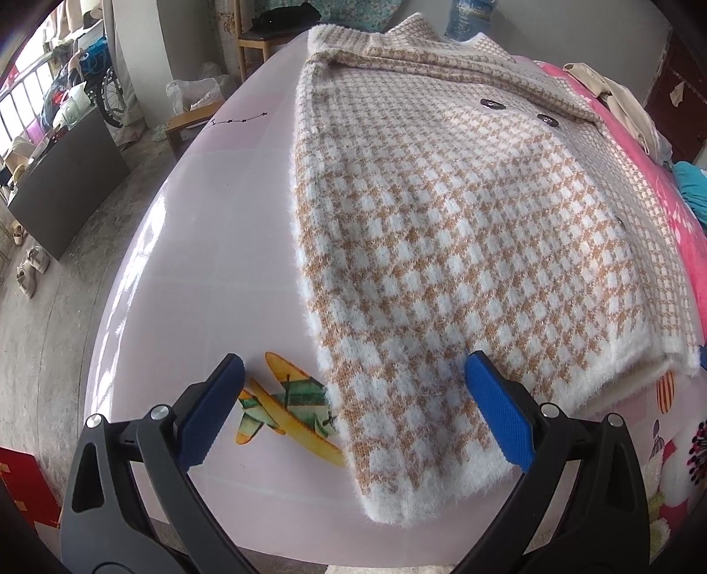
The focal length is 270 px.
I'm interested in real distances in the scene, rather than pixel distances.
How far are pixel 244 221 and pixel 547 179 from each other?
182mm

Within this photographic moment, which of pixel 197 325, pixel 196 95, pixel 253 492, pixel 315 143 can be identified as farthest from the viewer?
pixel 196 95

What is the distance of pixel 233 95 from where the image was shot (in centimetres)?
19.5

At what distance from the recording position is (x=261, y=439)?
8.8 cm

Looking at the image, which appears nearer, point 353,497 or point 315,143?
point 353,497

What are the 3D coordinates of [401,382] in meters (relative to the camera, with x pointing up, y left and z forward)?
(-0.034, -0.016, 0.086)

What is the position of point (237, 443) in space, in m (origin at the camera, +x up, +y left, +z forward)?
(-0.065, 0.047, 0.086)

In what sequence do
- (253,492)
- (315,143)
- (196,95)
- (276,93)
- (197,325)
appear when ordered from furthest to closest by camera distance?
(196,95), (276,93), (315,143), (197,325), (253,492)

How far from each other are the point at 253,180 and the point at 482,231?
0.417 feet

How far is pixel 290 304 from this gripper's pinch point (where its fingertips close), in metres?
0.04

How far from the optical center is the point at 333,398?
0.277ft

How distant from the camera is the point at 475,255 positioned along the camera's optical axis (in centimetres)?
11.1

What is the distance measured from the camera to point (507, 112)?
0.522 ft

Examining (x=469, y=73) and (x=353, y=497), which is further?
(x=469, y=73)

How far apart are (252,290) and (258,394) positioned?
0.04 m

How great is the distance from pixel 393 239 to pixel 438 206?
3.3cm

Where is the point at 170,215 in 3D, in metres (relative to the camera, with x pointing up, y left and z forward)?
(0.040, 0.111, 0.131)

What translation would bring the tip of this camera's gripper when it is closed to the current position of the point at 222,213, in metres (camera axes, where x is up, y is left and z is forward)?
(0.072, 0.072, 0.001)

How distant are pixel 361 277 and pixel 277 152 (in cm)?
10.8

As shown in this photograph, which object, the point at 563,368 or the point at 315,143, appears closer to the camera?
the point at 563,368

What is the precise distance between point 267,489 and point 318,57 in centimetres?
32.2

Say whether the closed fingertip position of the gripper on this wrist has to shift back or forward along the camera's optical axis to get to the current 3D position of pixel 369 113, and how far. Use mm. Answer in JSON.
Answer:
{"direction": "forward", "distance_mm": 32}

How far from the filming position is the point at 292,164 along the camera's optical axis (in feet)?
0.46

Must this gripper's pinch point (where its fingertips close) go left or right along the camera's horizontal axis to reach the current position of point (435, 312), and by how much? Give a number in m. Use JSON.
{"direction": "right", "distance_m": 0.032}

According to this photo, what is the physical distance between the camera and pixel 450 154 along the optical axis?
0.479 ft

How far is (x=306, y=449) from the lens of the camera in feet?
0.29

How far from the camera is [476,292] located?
0.10m
